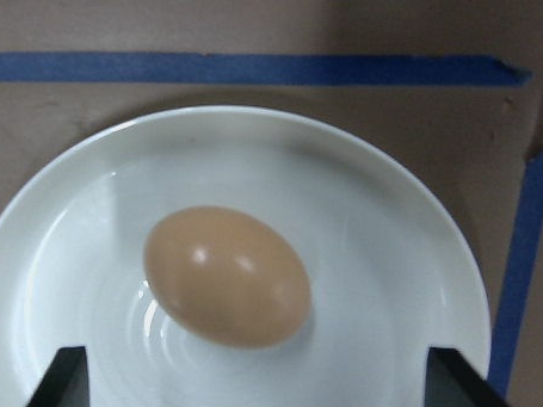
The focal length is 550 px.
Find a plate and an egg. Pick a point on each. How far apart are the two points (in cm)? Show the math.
Plate: pixel (54, 253), depth ≈ 20.1 cm
Egg: pixel (226, 276), depth ≈ 19.4 cm
Difference in the image plane ≈ 6.3 cm
Depth difference = 20.1 - 19.4 = 0.7 cm
Distance = √(difference in the image plane² + depth difference²) = √(6.3² + 0.7²) = 6.3 cm
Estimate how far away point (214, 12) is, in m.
0.18
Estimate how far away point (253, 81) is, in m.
0.18
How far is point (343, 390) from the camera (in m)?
0.21
